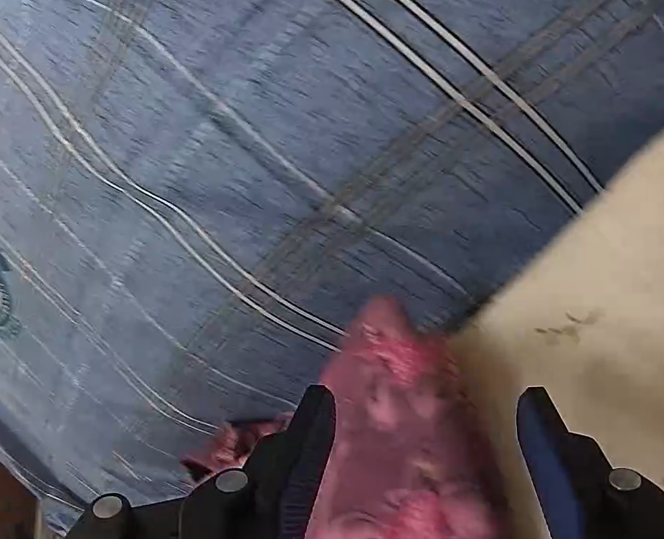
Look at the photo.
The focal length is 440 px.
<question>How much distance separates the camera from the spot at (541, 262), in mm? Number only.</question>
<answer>165</answer>
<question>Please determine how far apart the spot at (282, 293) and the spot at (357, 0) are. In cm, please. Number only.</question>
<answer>14.8</answer>
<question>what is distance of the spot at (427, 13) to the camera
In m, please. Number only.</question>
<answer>0.150</answer>
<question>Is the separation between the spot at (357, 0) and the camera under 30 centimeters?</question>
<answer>yes</answer>
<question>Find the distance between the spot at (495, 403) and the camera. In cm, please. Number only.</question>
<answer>15.8</answer>
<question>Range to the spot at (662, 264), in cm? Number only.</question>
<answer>11.4</answer>
